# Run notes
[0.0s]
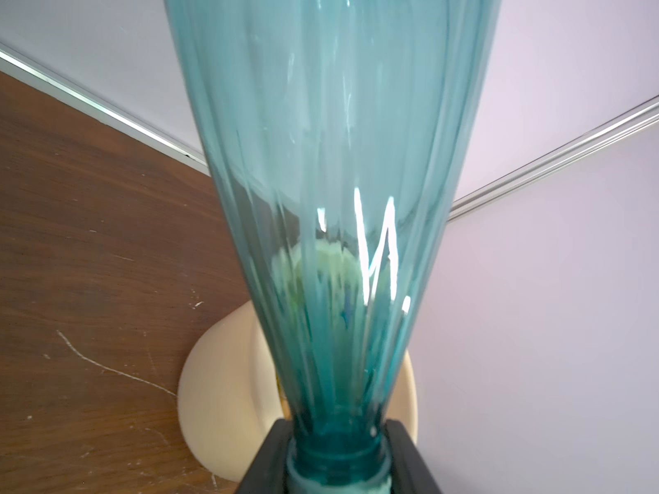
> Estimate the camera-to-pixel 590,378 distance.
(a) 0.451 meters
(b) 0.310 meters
a
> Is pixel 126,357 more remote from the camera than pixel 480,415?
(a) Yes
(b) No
b
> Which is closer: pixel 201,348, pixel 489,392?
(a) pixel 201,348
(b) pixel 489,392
a
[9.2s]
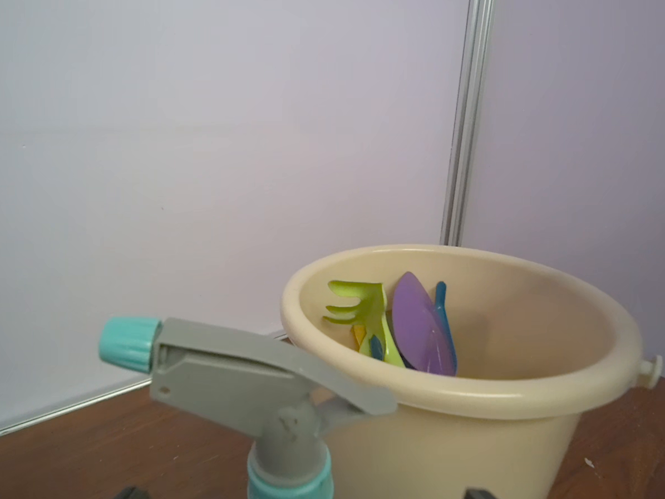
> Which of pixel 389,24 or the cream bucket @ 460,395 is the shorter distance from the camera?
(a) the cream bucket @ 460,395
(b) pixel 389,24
a
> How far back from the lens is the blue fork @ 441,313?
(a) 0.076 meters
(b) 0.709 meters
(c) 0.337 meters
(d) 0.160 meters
c
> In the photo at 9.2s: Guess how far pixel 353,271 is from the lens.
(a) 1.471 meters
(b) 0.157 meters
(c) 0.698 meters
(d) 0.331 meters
d
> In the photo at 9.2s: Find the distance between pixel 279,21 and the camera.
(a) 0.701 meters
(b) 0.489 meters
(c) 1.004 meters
b
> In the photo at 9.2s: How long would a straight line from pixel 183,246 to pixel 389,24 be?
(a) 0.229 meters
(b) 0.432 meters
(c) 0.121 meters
b
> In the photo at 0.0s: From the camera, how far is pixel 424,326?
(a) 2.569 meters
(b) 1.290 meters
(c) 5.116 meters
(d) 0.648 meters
d
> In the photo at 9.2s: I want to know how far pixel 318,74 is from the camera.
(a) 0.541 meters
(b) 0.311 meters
a
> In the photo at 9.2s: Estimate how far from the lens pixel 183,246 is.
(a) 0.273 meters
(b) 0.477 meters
b
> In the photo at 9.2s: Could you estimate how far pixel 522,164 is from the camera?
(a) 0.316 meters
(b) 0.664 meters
b
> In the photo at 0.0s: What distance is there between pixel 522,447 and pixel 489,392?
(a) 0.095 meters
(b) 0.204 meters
a
